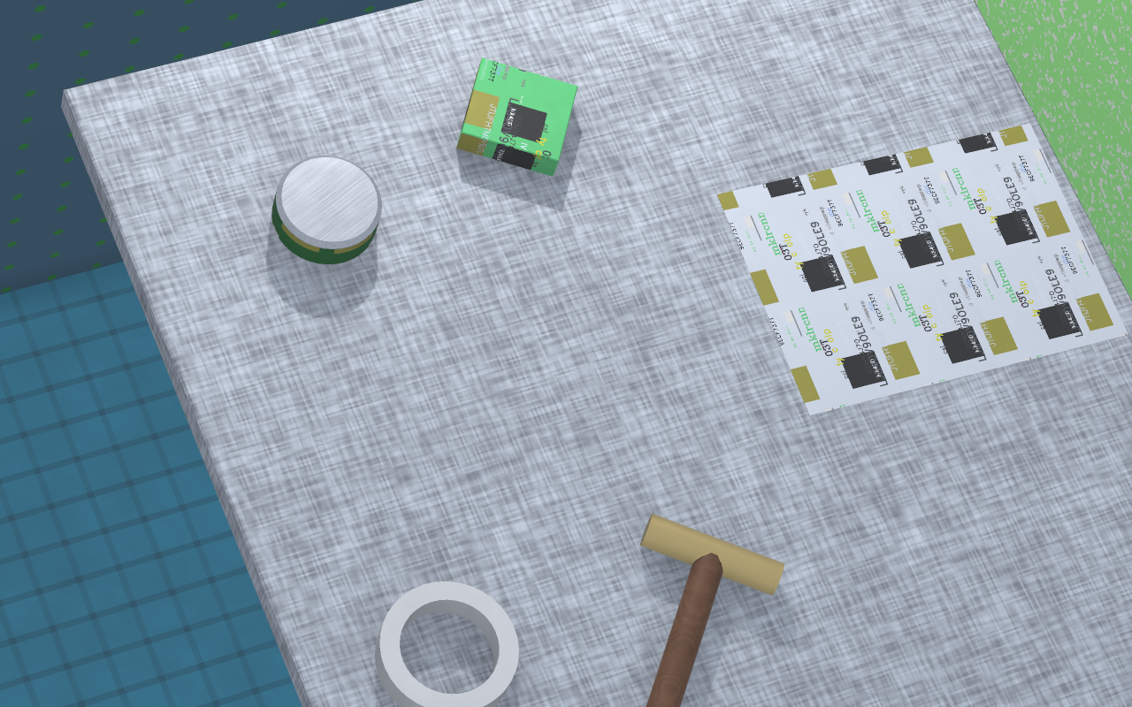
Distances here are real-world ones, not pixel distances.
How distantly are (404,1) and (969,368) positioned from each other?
882 mm

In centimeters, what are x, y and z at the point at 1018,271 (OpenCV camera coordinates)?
(37.8, -6.8, 279.0)

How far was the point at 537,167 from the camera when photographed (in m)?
2.732

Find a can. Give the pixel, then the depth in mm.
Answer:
(326,209), 2642 mm

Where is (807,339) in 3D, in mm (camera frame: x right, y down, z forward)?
(197, -11, 2719)

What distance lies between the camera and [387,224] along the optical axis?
2688 mm

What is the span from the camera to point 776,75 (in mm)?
2831

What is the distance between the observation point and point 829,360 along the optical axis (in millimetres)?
2714

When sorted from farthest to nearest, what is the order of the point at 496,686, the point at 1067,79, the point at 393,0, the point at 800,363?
1. the point at 393,0
2. the point at 1067,79
3. the point at 800,363
4. the point at 496,686

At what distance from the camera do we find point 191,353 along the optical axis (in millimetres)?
2600

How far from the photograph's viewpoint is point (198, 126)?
2693 mm

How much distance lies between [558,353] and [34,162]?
0.891m

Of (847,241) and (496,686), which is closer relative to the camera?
(496,686)

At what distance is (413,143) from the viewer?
2.727m

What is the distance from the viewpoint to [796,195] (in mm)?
2780

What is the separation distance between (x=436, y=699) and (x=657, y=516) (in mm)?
238

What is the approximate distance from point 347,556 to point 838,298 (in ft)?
1.576

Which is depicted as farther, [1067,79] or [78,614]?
[78,614]
